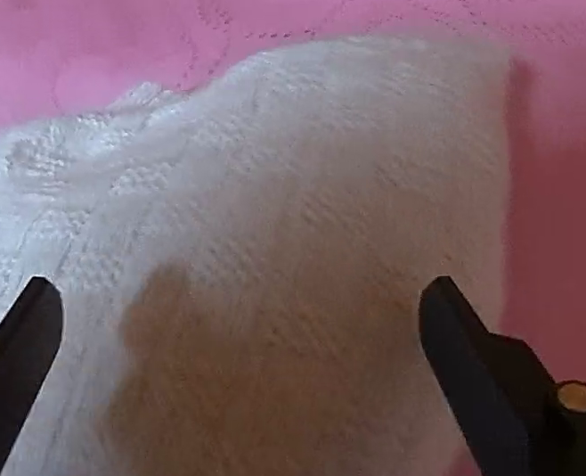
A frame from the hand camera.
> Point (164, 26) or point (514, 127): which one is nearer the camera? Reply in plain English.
Point (514, 127) is closest.
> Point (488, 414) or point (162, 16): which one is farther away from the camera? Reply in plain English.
Point (162, 16) is the more distant one.
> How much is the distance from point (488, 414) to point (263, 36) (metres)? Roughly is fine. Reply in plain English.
0.27 meters
